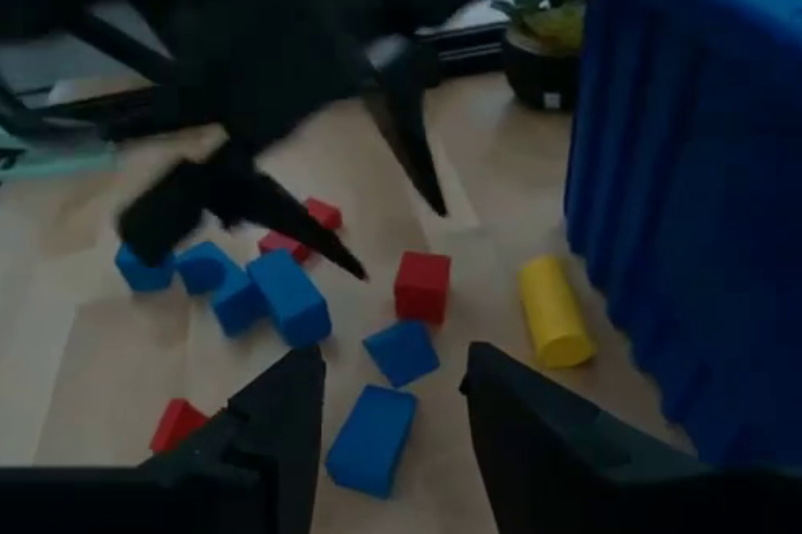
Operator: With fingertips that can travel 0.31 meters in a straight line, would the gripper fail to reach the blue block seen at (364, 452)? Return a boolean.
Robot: false
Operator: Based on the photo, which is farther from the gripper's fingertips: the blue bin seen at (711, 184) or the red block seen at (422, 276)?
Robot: red block
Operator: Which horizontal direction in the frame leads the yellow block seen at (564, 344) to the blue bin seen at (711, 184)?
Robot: right
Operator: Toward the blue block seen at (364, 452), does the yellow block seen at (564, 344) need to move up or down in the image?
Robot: down
